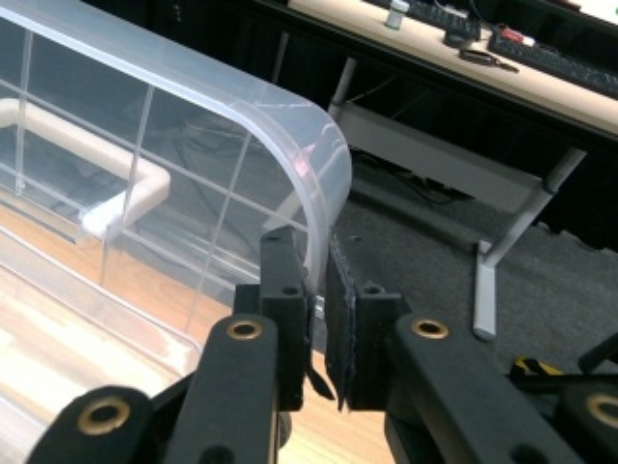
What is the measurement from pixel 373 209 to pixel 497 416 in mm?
1736

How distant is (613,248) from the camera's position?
1959 mm

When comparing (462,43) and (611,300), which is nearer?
(462,43)

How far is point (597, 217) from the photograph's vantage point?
6.219ft

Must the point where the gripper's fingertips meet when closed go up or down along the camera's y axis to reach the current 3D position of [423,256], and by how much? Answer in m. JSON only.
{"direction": "down", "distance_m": 0.083}

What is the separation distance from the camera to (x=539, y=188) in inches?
56.19

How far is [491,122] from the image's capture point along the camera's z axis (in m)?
1.734

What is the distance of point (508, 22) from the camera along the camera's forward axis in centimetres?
130.4

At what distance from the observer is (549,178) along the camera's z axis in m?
1.407

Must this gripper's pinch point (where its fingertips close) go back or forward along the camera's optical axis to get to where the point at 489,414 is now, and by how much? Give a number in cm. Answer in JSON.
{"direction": "back", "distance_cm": 5.8}

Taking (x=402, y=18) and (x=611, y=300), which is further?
(x=611, y=300)

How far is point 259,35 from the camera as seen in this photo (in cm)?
184.2

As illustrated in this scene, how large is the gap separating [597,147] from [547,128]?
10.0 cm

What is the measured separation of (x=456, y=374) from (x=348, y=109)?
1.536m

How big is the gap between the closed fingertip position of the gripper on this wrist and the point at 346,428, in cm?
27.9

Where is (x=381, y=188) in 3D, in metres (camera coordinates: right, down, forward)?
(0.317, -0.193, 1.899)

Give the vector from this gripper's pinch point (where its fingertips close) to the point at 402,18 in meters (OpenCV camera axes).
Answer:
(0.220, -0.513, 0.896)

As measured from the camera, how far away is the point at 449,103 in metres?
1.698

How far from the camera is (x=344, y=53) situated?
0.890m

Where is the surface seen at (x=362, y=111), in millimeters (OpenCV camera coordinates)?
(188, -436, 1533)

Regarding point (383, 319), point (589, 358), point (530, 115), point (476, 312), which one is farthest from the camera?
point (476, 312)

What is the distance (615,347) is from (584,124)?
0.594m

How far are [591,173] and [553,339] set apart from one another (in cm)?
74.5

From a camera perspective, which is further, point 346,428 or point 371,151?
point 371,151

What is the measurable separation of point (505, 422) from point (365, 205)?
1.736 metres

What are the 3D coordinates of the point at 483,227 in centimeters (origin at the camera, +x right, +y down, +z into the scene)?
(74.7, -2.1, 186.8)

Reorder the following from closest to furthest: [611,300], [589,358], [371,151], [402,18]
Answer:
[402,18] → [589,358] → [371,151] → [611,300]
